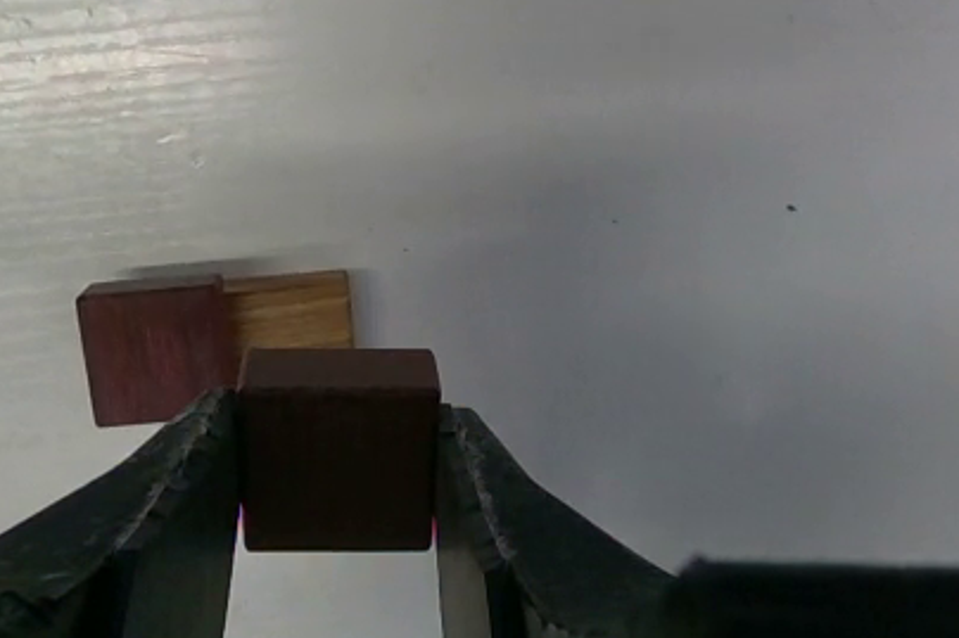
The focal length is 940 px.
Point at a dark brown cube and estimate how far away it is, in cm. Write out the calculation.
Position in the image: (335, 420)
Edges: (339, 349), (339, 549)
Size in the image = 549 - 349 = 200 px
Real size ≈ 3.1 cm
Depth = focal length × real size / size in the image = 940 × 3.1 / 200 = 14.6 cm
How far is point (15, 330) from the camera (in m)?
0.225
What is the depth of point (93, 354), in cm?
19.8
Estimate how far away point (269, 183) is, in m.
0.219
